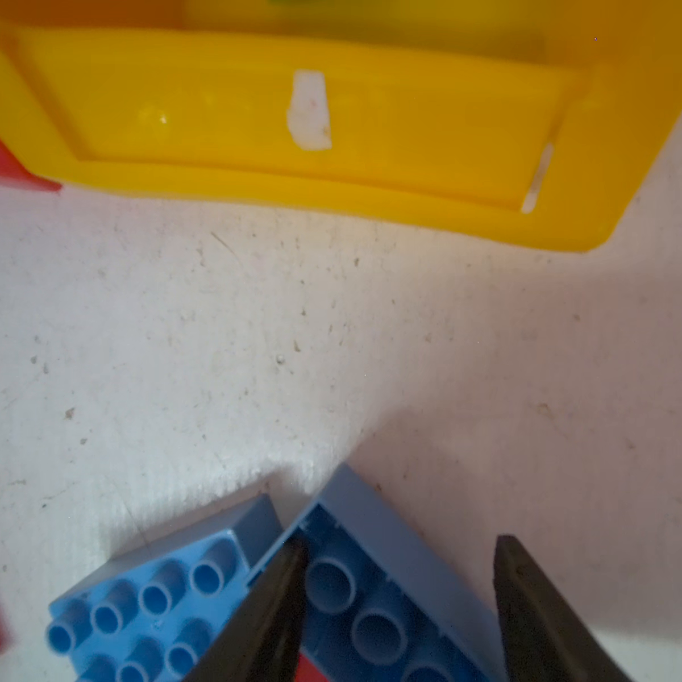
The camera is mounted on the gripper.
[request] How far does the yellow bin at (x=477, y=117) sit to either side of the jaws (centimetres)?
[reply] 1.4 centimetres right
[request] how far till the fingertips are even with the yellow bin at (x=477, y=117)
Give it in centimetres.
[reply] 0.7 centimetres
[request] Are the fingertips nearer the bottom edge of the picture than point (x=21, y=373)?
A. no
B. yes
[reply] B. yes
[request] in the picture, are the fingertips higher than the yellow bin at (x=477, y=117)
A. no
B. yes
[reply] A. no
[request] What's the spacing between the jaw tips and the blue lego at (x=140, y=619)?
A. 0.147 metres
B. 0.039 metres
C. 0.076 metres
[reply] C. 0.076 metres
